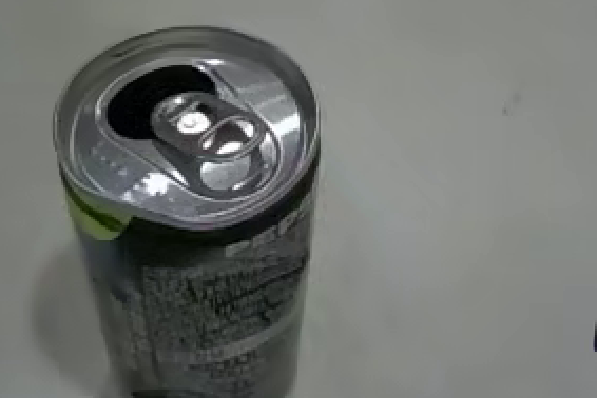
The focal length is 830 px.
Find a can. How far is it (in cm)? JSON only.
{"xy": [188, 192], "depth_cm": 15.2}
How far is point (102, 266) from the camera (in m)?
0.165
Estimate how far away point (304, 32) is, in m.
0.331
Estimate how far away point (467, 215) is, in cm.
27.3
